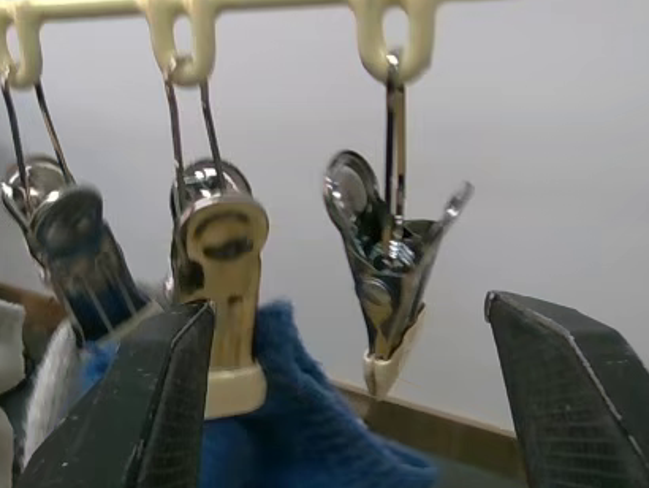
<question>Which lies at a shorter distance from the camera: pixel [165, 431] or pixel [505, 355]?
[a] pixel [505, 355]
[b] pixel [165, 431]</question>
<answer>b</answer>
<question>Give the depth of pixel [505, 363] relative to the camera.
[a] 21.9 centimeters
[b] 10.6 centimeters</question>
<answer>b</answer>
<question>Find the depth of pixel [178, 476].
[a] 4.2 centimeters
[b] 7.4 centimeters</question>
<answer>b</answer>
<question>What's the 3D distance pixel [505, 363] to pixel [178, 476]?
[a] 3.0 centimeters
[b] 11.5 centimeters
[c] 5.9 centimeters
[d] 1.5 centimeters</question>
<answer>c</answer>
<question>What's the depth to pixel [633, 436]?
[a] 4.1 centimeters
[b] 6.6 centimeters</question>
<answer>b</answer>
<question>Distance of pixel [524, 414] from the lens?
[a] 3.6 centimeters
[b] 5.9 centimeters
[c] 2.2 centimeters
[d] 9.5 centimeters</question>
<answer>d</answer>
